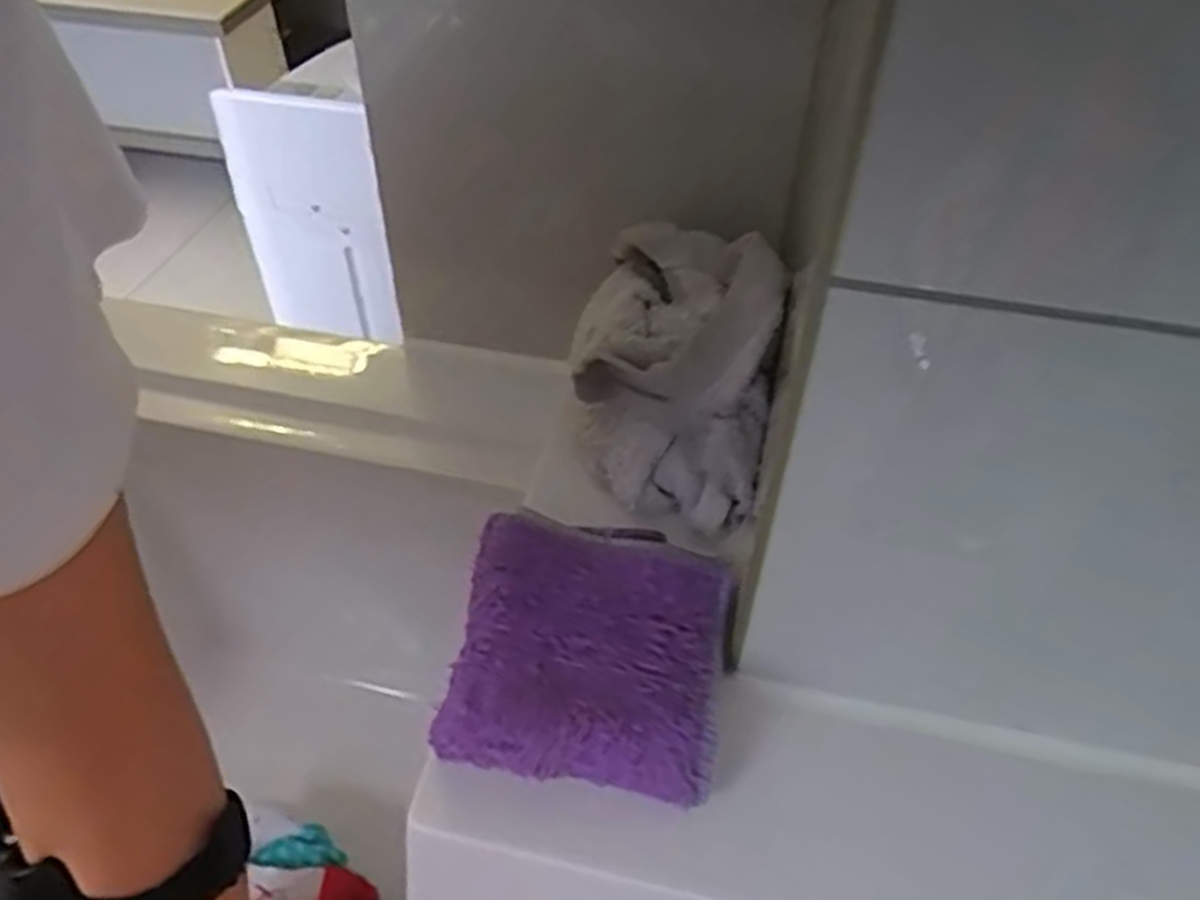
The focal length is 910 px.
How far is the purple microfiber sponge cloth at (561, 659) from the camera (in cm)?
32.9
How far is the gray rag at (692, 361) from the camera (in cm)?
39.1
